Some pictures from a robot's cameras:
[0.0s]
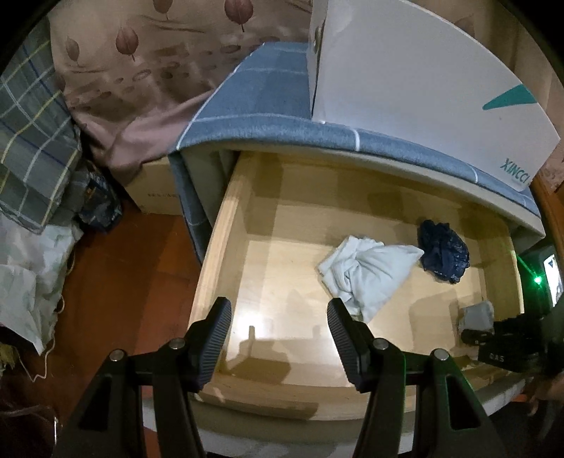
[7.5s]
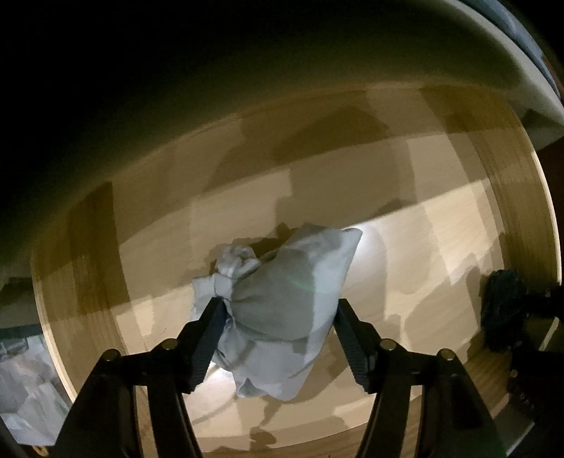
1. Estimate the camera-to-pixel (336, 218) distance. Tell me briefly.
In this image, the depth of pixel (336, 218) is roughly 14.2 centimeters.
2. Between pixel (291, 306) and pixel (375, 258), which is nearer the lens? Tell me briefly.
Looking at pixel (375, 258) and pixel (291, 306), what sits nearer the lens is pixel (291, 306).
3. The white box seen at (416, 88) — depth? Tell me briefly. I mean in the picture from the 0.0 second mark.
From the lens, the white box seen at (416, 88) is about 10.1 centimeters away.
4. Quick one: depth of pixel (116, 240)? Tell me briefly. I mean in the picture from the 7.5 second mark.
Looking through the camera, pixel (116, 240) is about 14.8 centimeters away.
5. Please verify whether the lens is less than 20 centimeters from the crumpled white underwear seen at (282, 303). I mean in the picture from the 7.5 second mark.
yes
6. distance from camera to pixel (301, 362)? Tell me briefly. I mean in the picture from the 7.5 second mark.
The distance between the lens and pixel (301, 362) is 9.7 centimeters.
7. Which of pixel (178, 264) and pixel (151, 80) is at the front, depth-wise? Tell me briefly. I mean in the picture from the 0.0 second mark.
Between pixel (178, 264) and pixel (151, 80), the one more in the foreground is pixel (151, 80).
